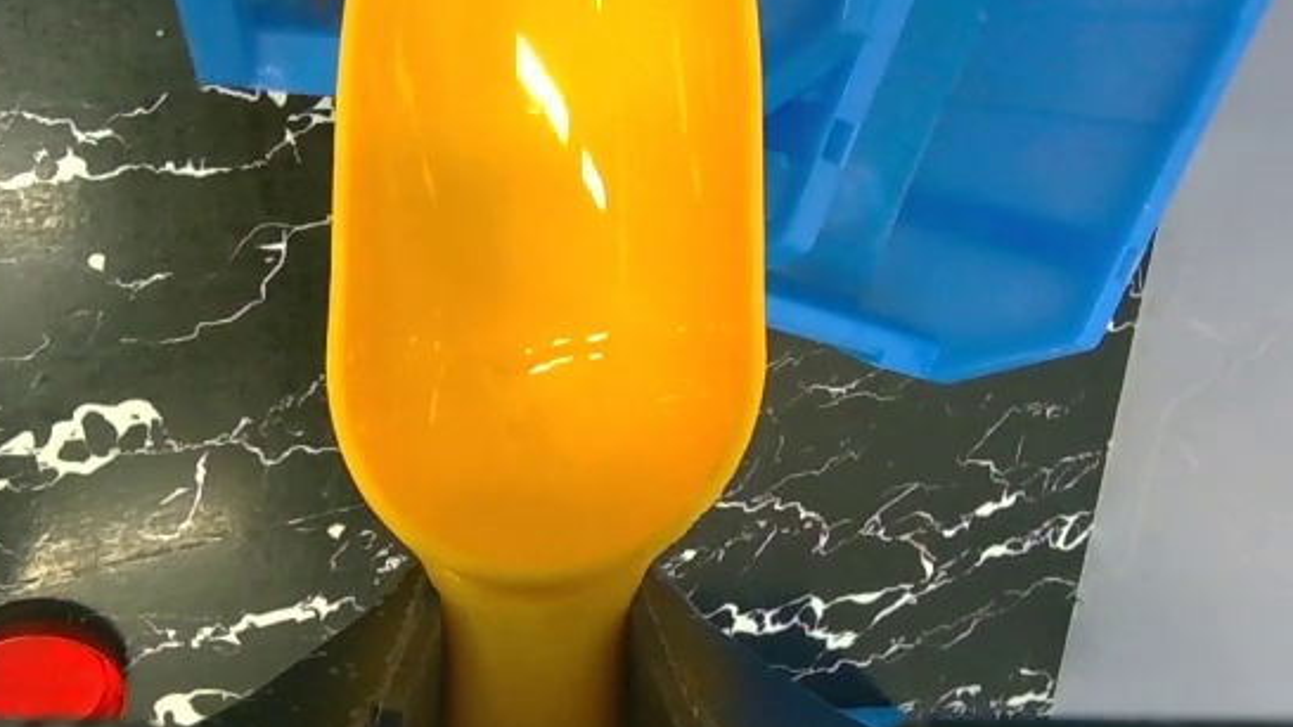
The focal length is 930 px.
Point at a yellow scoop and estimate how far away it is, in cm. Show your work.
Position in the image: (548, 335)
Opposite edges: (335, 416), (751, 416)
Size in pixels = 751 - 335 = 416 px
Real size ≈ 5.2 cm
Depth = focal length · real size / size in pixels = 930 · 5.2 / 416 = 11.6 cm
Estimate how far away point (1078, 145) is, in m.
0.34
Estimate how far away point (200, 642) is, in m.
0.38
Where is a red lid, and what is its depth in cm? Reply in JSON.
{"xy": [43, 676], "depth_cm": 34.8}
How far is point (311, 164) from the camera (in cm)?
32.0
